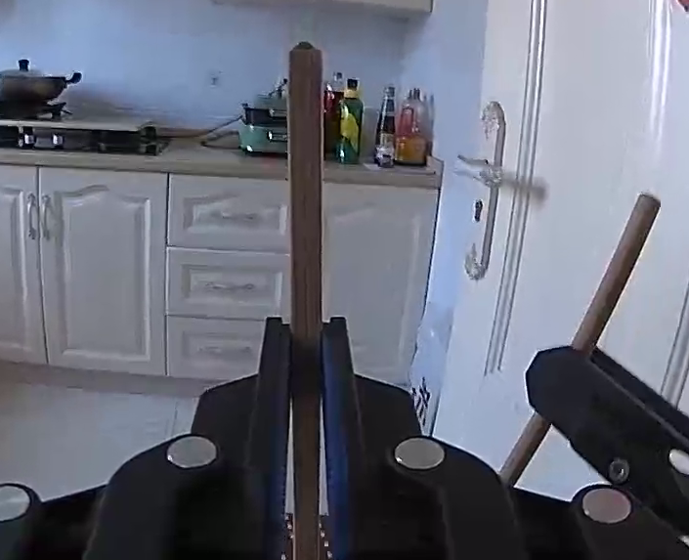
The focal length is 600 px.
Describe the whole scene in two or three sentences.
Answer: A black gripper is in the foreground of a kitchen, with a brown wooden stick standing upright between its jaws and another stick slanting at the right. Behind it are white cabinets and drawers under a counter that holds a stove with a pot, a green appliance and several bottles. A white door with an ornate handle is on the right.
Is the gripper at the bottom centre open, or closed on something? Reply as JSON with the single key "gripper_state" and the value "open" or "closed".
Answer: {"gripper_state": "closed"}
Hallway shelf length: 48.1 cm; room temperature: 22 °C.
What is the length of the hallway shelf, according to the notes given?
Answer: 48.1 cm
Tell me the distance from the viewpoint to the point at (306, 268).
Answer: About 0.13 meters from the camera.
